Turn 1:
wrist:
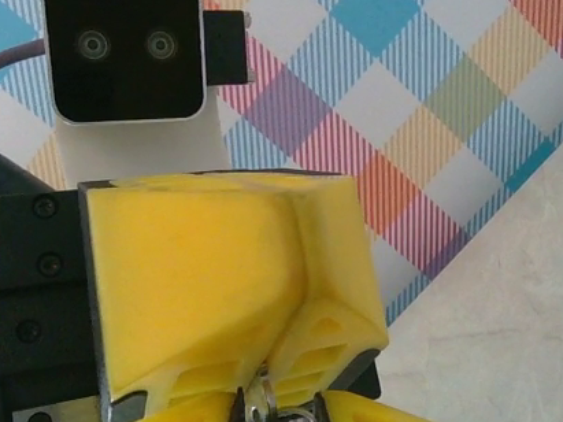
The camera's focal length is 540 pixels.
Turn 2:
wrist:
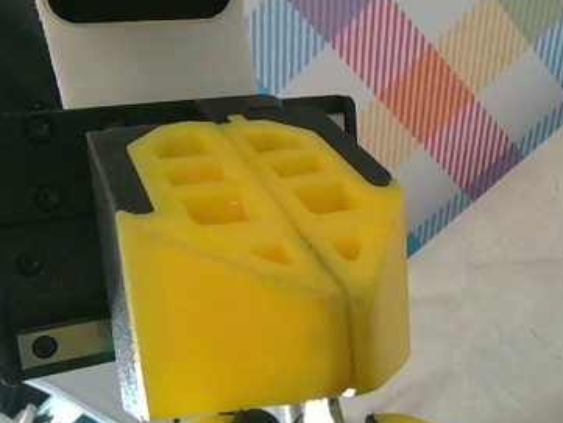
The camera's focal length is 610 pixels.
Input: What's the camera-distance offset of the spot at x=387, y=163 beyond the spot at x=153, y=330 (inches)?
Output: About 26.9 inches.
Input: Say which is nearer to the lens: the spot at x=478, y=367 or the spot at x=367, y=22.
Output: The spot at x=478, y=367.
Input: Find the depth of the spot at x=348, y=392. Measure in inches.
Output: About 3.3 inches.
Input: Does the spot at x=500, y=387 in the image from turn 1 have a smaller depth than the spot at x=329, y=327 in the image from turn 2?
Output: No.
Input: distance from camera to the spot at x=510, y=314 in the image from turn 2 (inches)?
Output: About 22.4 inches.
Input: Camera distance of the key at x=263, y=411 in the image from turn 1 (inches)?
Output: About 3.9 inches.
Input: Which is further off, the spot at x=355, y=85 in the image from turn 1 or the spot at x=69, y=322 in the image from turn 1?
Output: The spot at x=355, y=85 in the image from turn 1.
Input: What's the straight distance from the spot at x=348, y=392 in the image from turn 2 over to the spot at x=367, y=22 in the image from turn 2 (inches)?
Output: About 26.5 inches.
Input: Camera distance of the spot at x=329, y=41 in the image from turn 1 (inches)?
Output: About 27.9 inches.
